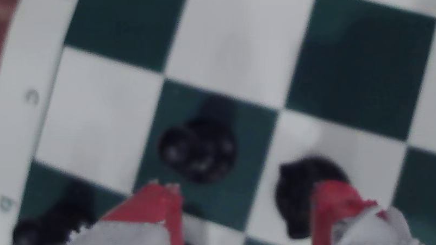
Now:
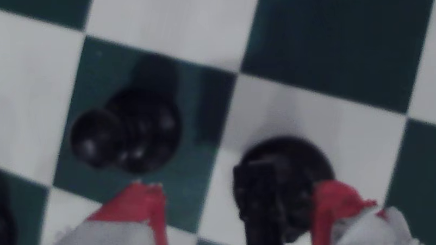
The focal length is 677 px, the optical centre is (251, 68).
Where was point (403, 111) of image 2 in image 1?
[404, 140]
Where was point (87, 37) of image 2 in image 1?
[166, 79]
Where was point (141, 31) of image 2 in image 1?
[209, 76]
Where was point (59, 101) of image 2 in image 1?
[141, 128]
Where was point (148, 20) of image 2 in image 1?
[214, 68]
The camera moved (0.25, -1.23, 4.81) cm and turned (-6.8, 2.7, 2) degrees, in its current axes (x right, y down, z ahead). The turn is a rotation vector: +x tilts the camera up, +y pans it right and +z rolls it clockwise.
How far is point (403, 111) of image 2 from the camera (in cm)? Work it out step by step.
In image 1: (404, 140)
Lens distortion: too large to triangulate
Depth by eye: about 13.9 cm
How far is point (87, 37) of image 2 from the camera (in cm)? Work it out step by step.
In image 1: (166, 79)
Lens distortion: too large to triangulate
Depth by eye: about 15.2 cm
